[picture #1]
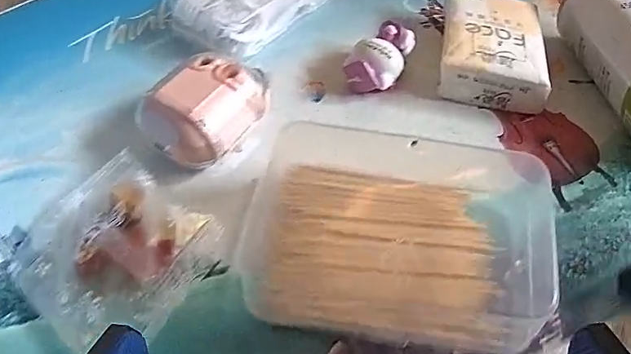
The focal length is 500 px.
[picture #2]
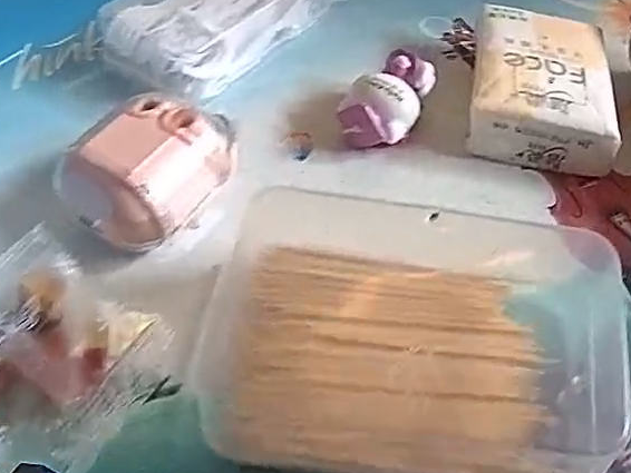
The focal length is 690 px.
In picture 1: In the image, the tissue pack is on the right.
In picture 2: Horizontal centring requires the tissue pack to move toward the left.
